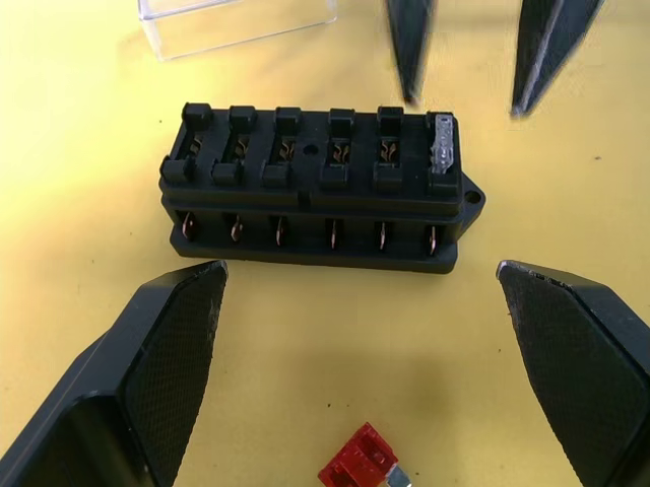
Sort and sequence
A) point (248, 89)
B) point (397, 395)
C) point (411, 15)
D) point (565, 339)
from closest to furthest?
point (565, 339)
point (411, 15)
point (397, 395)
point (248, 89)

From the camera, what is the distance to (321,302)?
14.1cm

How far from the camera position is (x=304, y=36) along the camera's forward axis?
20.3 cm

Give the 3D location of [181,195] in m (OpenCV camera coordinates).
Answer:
(-0.047, -0.015, 0.132)

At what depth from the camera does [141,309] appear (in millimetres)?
69

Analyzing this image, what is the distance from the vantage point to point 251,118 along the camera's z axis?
13.8 cm

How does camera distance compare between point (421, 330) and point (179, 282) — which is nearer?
point (179, 282)

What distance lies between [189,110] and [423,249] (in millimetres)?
94

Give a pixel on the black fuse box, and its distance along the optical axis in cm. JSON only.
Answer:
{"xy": [320, 188], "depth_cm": 12.5}

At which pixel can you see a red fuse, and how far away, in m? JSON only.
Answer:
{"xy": [361, 473], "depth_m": 0.110}

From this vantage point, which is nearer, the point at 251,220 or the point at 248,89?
the point at 251,220

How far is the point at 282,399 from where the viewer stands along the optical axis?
0.123 m

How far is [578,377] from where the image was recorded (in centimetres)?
7.0

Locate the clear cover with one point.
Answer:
(239, 20)

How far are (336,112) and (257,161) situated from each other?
31 millimetres

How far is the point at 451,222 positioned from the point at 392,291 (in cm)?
3.3

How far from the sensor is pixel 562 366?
75mm

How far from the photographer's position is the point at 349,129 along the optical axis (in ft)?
0.442

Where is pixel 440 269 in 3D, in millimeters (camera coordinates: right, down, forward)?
(39, 9, 137)

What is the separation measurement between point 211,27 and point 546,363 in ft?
0.703
